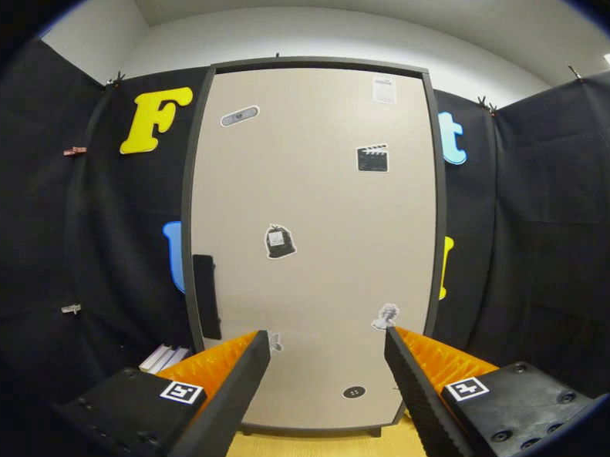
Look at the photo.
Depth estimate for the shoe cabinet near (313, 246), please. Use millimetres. 334 millimetres
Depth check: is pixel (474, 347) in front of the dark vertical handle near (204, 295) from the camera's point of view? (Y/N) N
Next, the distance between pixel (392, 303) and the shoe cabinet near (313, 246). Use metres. 0.150 metres
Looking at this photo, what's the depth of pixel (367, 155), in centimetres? 32.9 centimetres
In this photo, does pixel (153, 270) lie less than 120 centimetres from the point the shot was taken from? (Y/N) Y
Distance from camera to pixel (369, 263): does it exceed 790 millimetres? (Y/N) N
